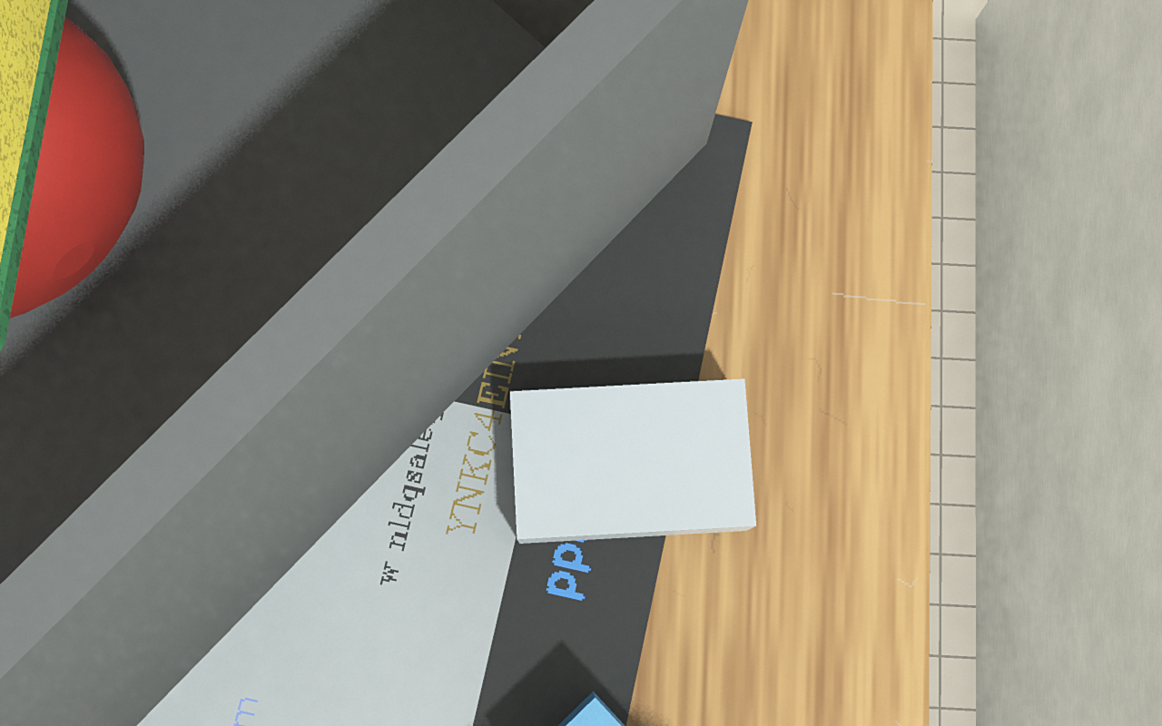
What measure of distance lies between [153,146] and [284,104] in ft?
0.114

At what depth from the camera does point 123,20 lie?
1.161 feet

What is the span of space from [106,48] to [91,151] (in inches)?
2.91

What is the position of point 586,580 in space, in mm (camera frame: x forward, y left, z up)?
(332, -1, -53)

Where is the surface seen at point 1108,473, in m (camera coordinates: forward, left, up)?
(0.843, -0.326, -0.068)

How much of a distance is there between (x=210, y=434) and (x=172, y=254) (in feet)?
0.454

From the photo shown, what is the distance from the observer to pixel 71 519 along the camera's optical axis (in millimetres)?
214

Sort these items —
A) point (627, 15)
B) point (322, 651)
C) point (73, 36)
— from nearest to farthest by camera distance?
point (627, 15) → point (73, 36) → point (322, 651)

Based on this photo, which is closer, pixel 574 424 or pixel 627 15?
pixel 627 15

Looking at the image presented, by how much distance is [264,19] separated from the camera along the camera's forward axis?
13.95 inches

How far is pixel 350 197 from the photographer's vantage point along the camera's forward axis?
0.346 metres

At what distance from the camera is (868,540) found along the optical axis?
0.336m

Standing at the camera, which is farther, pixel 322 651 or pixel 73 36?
pixel 322 651

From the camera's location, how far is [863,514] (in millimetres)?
338

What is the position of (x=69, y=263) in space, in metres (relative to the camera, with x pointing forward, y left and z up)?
(0.302, 0.113, 0.022)

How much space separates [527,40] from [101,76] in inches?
4.29

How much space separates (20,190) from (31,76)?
2.3cm

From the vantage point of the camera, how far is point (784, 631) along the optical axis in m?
0.332

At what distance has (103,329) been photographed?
13.35 inches

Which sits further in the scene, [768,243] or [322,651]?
[768,243]

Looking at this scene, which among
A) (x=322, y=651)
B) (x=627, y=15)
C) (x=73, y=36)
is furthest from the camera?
(x=322, y=651)

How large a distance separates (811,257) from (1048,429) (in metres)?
0.666

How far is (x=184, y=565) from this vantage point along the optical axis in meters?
0.248
